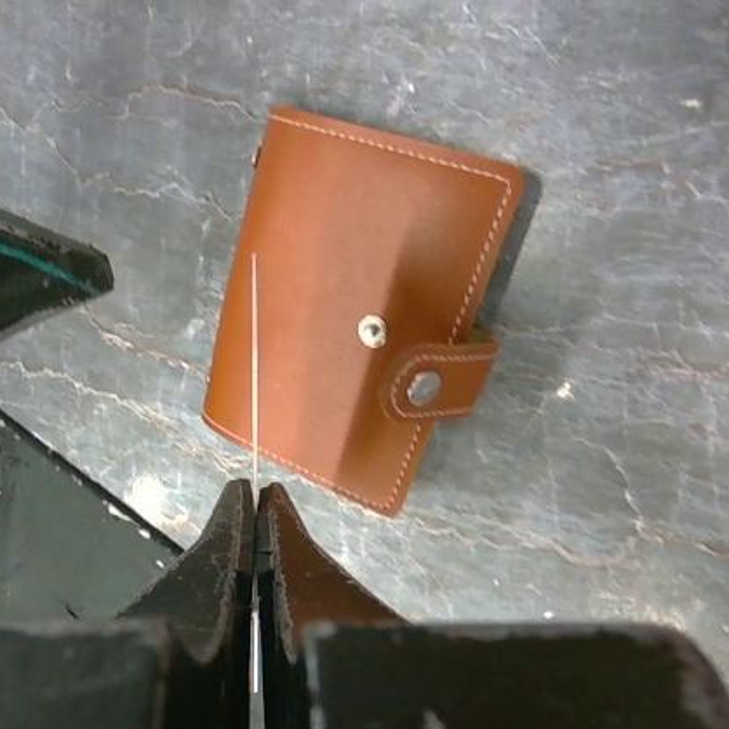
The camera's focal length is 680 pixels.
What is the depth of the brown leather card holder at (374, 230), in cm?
19.6
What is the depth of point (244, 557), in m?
0.102
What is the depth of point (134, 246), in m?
0.256
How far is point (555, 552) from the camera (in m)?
0.195
